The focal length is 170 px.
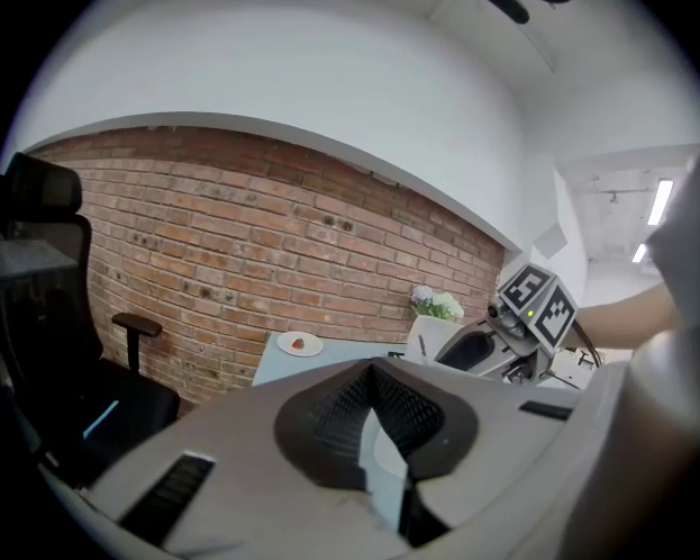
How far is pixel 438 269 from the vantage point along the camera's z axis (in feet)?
2.40

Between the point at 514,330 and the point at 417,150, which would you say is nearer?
the point at 514,330

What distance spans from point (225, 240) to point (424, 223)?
2.548 ft

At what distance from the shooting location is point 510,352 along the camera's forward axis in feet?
0.43

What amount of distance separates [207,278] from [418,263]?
0.82 meters

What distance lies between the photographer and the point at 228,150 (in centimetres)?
44.6

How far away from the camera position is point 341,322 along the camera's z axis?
0.65m

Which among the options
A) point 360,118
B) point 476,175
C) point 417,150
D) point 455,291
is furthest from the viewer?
point 455,291

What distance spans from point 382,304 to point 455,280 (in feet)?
1.39

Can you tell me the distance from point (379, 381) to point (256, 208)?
0.62 m

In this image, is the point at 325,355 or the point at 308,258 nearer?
the point at 325,355

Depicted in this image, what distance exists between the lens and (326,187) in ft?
1.83

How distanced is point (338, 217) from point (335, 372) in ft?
1.87

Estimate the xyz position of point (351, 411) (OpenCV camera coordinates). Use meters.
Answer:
(0.000, 0.073, 0.081)

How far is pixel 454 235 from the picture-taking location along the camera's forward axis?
72.7 centimetres

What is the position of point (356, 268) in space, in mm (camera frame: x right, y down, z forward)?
(25, -45, 633)

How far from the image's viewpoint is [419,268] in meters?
0.70

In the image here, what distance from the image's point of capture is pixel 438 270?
0.73m

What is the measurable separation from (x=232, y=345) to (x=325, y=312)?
15.19 inches

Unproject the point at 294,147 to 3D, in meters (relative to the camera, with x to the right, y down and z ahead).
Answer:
(-0.205, -0.470, 0.502)

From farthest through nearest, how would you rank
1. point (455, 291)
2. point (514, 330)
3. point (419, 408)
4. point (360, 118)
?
point (455, 291) → point (360, 118) → point (514, 330) → point (419, 408)

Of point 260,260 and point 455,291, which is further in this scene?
point 455,291

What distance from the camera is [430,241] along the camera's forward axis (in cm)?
69.7
